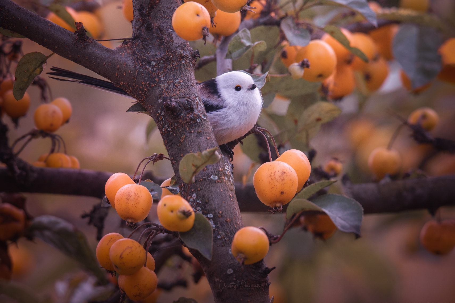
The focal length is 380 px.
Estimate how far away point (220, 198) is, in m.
0.270
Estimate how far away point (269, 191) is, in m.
0.264
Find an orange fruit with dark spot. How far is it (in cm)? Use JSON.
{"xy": [276, 183], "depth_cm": 26.1}
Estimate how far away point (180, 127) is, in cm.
27.6
